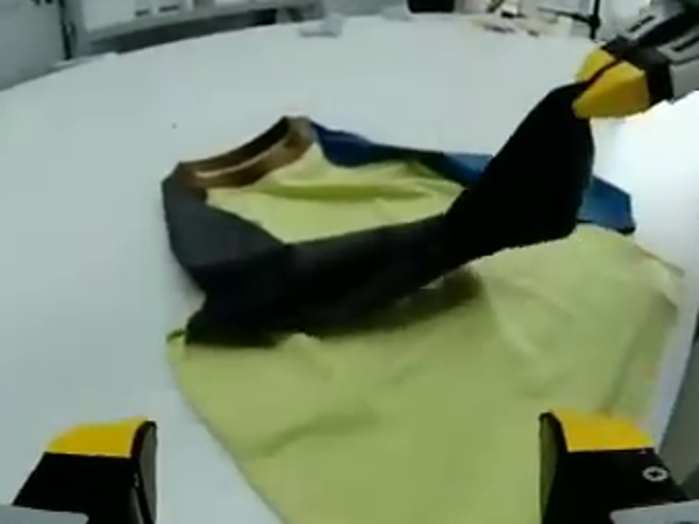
Q: Let me know how far beyond pixel x=440, y=242 pixel x=489, y=56 sits along the viewing direction.
A: about 0.671 m
Q: how about pixel x=524, y=322, is it farther than 0.36 m from the camera
A: no
Q: Of pixel x=431, y=211 and pixel x=176, y=430, is the latter farther from the camera?
A: no
